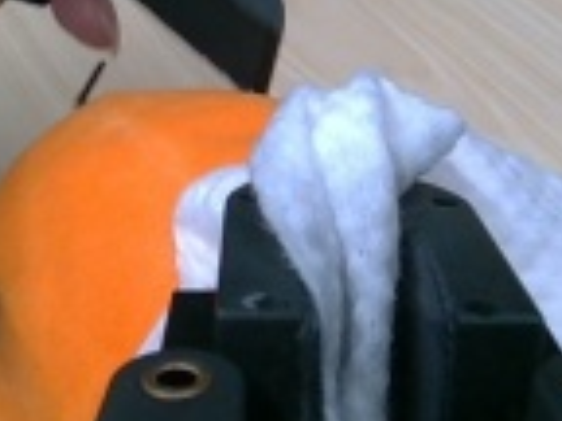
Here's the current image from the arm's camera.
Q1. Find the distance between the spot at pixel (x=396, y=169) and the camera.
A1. 9.5 centimetres, roughly.

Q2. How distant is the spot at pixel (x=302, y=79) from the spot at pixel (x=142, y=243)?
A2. About 22.7 centimetres.

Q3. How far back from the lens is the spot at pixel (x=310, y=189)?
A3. Approximately 8.6 centimetres.

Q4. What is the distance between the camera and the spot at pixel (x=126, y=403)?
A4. Roughly 6.5 centimetres from the viewpoint.

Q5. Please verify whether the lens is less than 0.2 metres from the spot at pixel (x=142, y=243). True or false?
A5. true

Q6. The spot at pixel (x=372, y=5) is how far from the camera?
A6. Somewhere near 34.7 centimetres.

